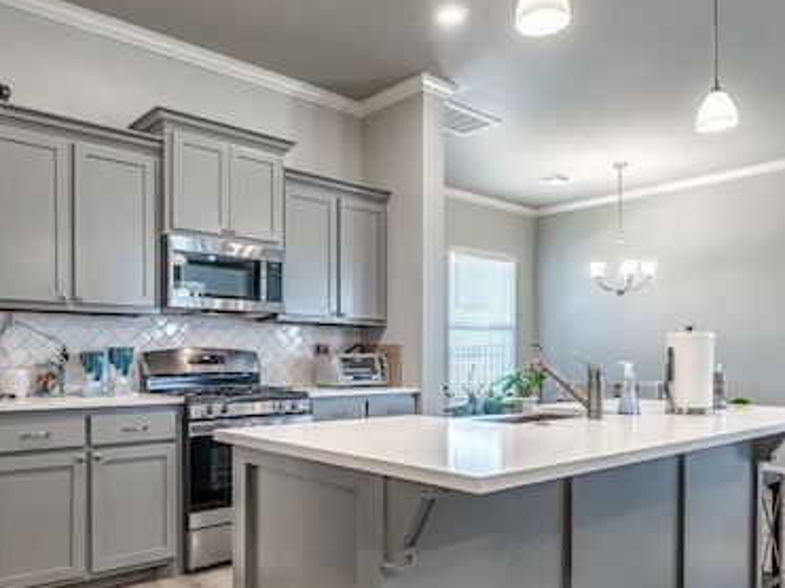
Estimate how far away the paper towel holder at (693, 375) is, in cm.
268.6
